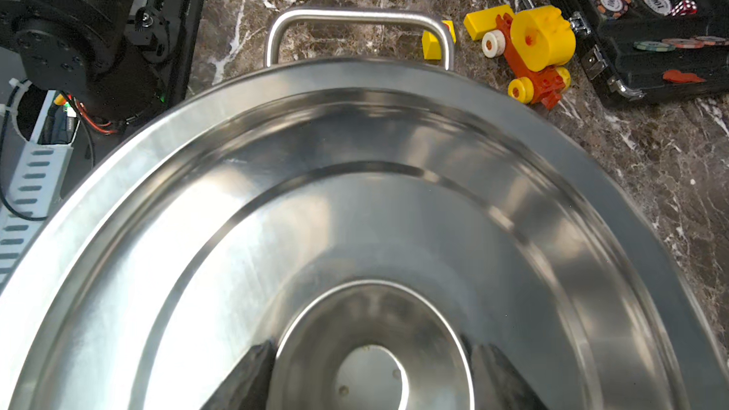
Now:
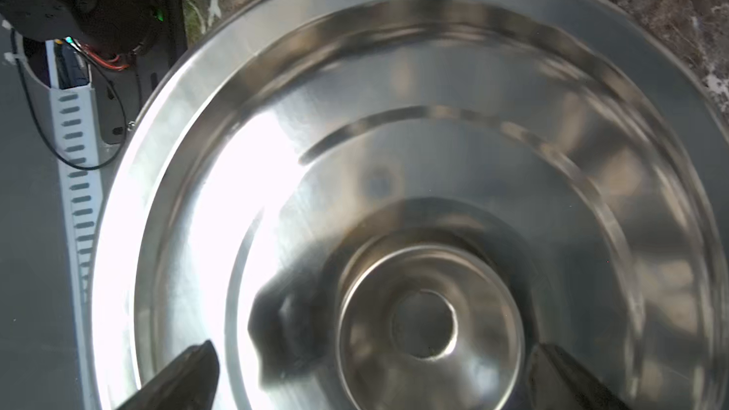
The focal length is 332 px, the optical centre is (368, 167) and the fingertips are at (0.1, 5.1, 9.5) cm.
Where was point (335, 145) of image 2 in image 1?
[295, 188]
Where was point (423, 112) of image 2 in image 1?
[383, 168]
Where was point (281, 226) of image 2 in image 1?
[225, 265]
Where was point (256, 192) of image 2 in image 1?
[203, 230]
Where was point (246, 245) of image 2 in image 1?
[181, 285]
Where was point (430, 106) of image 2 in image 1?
[390, 163]
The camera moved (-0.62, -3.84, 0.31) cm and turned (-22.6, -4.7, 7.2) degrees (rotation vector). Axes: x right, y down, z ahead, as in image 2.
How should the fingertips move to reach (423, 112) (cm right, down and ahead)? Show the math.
Same point in image 1: (383, 168)
Lens distortion: small
Without the rotation = (383, 168) rotated by (22.6, 4.7, -7.2) degrees = (404, 26)
Shift in y = 26 - 112 = -86 px
Pixels from centre = 26 - 167 = -141 px
Depth = (focal length * move down - pixels from centre * move ahead) / shift = (332 * (-3.84) - (-141) * 0.31) / (-86) = (-1274.88 - (-43.71)) / (-86) = -1231.17 / (-86) = 14.3 cm
Right of the camera: about 2.4 cm
Down from the camera: about -2.2 cm
From the fingertips = (right, down, depth) - fingertips = (2.4, -2.2, 14.3) - (0.1, 5.1, 9.5) = (2.3, -7.3, 4.8) cm
Between the fingers? no
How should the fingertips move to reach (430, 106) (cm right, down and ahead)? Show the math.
Same point in image 1: (390, 163)
Lens distortion: small
Without the rotation = (390, 163) rotated by (22.6, 4.7, -7.2) degrees = (412, 19)
Shift in y = 19 - 106 = -87 px
Pixels from centre = 19 - 167 = -148 px
Depth = (focal length * move down - pixels from centre * move ahead) / shift = (332 * (-3.84) - (-148) * 0.31) / (-87) = (-1274.88 - (-45.88)) / (-87) = -1229 / (-87) = 14.1 cm
Right of the camera: about 2.6 cm
Down from the camera: about -2.4 cm
From the fingertips = (right, down, depth) - fingertips = (2.6, -2.4, 14.1) - (0.1, 5.1, 9.5) = (2.5, -7.5, 4.6) cm
Between the fingers? no
